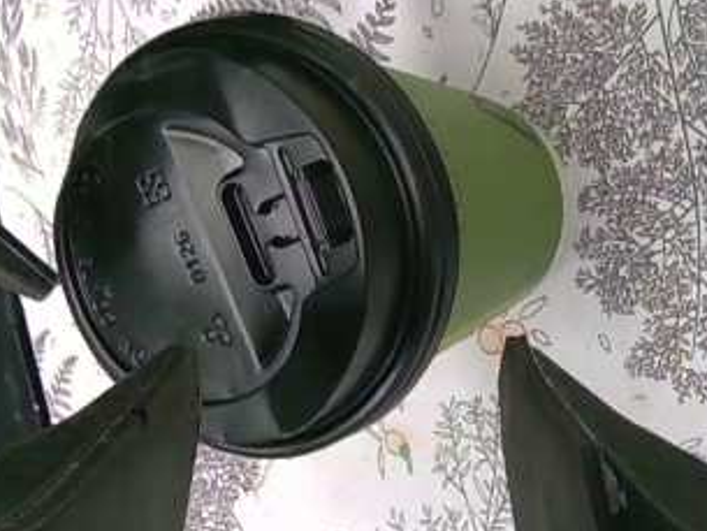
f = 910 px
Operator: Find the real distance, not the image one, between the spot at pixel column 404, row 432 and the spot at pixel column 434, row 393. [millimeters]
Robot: 19 mm
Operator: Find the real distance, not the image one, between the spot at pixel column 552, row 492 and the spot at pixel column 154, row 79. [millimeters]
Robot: 107 mm
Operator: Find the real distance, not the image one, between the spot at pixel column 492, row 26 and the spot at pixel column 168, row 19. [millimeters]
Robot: 135 mm
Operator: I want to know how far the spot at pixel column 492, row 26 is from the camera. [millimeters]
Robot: 269 mm
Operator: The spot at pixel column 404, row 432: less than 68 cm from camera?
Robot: yes
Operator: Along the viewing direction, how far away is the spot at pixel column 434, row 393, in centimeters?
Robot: 29.5 cm
